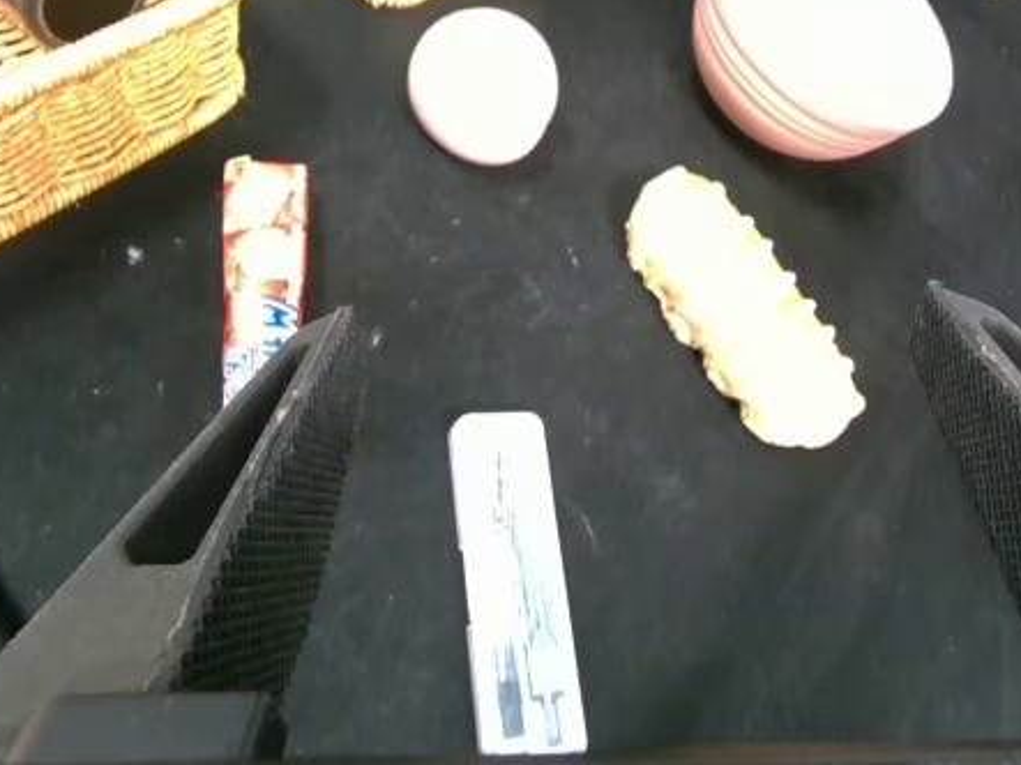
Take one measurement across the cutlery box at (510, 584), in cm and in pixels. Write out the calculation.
True span ≈ 3.5 cm
Edges: (467, 589), (563, 578)
Apparent span = √((563 - 467)² + (589 - 578)²) = 97 px
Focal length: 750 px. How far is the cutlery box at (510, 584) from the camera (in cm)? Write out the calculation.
Distance = focal length × true span / apparent span = 750 × 3.5 / 97 = 27.1 cm
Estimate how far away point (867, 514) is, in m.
0.351
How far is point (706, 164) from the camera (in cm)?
40.1
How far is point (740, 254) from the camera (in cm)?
34.0
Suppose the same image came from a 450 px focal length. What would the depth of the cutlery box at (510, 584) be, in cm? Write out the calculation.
Distance = focal length × true span / apparent span = 450 × 3.5 / 97 = 16.2 cm
